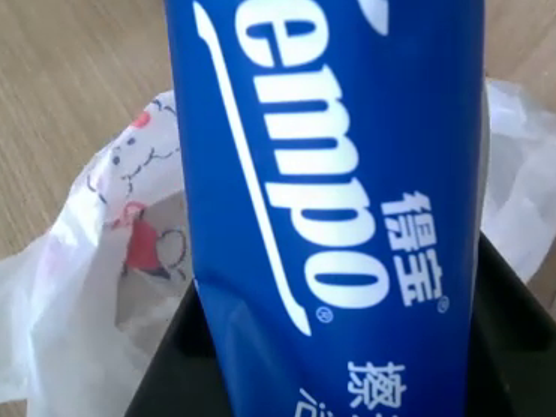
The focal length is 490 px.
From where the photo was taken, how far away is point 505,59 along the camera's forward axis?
364 mm

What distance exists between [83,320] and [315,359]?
0.756ft

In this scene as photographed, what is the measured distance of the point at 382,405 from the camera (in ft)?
0.21

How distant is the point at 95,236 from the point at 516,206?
0.688 feet

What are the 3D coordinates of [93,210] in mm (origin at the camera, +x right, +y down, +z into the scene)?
(-96, 1, 260)

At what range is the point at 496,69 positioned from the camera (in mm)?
374

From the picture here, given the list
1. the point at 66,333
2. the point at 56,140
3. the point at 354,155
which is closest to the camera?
the point at 354,155

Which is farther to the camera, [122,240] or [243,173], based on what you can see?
[122,240]

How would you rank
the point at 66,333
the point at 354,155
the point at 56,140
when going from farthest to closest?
the point at 56,140 > the point at 66,333 > the point at 354,155

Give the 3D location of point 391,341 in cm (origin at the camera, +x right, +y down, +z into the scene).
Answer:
(1.4, 1.7, 6.0)

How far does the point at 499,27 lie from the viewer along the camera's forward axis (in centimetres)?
36.0

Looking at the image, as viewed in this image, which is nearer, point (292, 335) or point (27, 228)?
point (292, 335)

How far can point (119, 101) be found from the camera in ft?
1.14

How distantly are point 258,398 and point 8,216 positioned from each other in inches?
11.40

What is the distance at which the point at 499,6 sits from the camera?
35.4 centimetres

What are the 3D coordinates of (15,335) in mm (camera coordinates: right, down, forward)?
(-118, 57, 222)

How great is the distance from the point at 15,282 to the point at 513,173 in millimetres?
232

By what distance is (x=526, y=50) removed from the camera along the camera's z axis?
348 millimetres

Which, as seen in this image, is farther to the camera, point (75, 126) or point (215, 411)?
point (75, 126)

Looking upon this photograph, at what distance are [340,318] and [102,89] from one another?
0.33m

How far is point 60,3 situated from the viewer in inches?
14.85

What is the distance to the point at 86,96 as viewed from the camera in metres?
0.34
